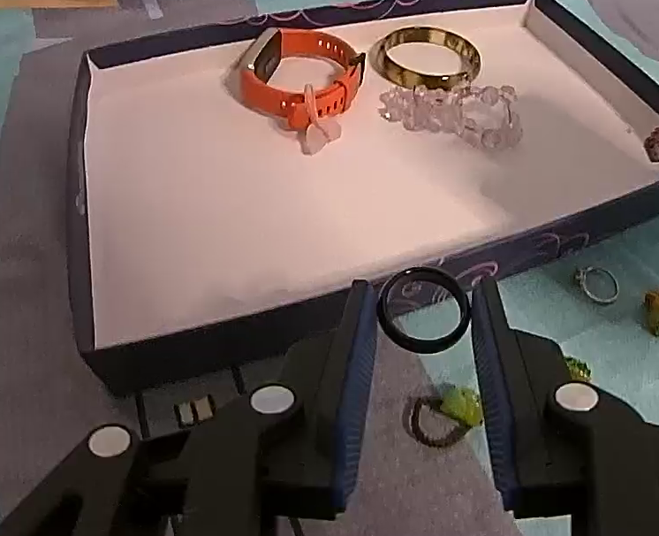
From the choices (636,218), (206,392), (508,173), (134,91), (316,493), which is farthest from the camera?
(134,91)

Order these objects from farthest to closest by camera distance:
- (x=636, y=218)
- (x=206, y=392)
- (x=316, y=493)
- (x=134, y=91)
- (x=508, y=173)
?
(x=134, y=91) → (x=508, y=173) → (x=636, y=218) → (x=206, y=392) → (x=316, y=493)

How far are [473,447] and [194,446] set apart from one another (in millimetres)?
121

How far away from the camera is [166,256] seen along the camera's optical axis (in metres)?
0.22

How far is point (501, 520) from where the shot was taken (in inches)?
6.17

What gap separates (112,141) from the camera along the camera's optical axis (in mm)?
256

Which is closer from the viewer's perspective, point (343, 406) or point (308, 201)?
point (343, 406)

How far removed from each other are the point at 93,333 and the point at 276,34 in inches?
7.58

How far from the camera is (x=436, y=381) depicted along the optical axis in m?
0.19

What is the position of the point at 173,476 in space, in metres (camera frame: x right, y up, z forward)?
(-0.025, -0.033, 0.078)

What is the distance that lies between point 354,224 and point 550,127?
0.13m

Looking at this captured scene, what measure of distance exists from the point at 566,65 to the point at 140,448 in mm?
332

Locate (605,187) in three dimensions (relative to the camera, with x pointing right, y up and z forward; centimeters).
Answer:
(13.6, 3.6, 24.2)

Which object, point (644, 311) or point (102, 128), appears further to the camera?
point (102, 128)

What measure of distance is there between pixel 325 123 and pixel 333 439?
0.20 m

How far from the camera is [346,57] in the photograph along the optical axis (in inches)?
11.25

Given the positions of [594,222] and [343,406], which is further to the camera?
[594,222]

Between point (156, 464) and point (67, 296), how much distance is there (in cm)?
14.8

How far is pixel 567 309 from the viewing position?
204 mm

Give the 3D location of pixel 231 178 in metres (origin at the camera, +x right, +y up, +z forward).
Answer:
(-0.045, 0.039, 0.243)

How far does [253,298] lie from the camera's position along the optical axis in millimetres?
207

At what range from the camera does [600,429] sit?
2.81 inches

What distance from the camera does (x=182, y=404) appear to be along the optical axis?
182 mm
